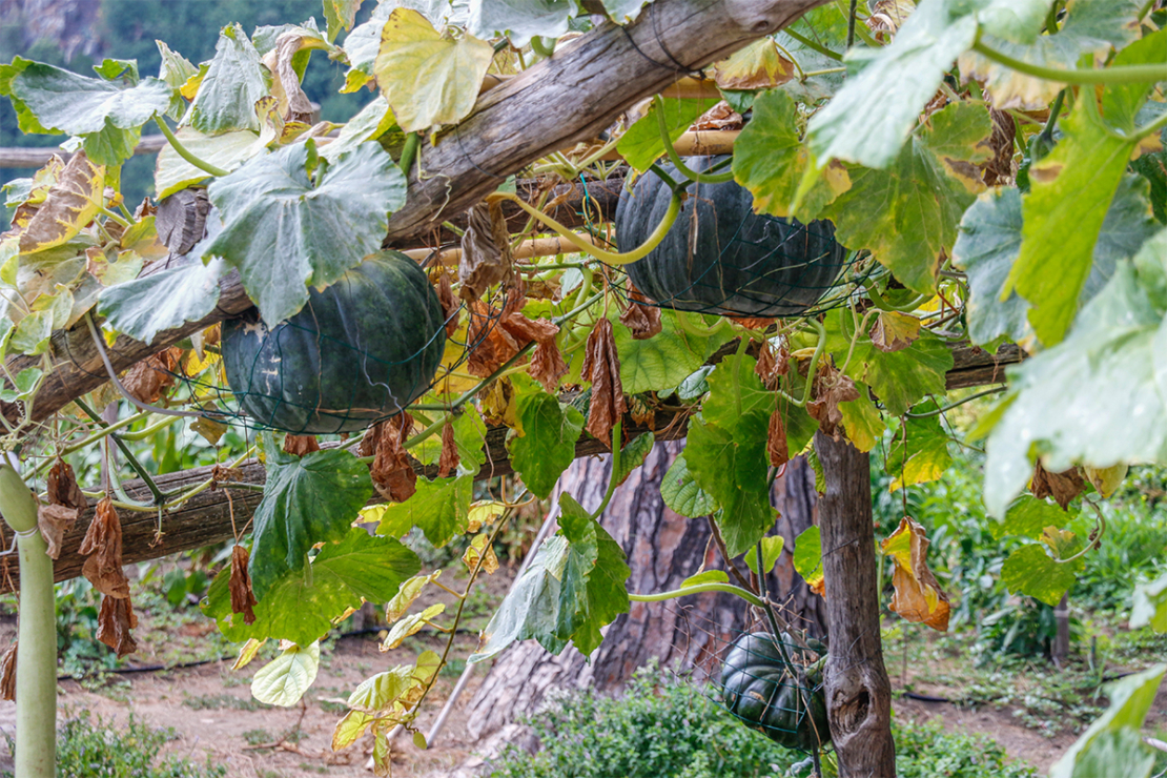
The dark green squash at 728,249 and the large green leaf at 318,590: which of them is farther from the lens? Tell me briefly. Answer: Probably the large green leaf.
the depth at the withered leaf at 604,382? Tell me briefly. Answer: Approximately 154cm.
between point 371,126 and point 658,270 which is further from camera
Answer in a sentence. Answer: Point 658,270 is more distant.
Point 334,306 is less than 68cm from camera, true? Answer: No.
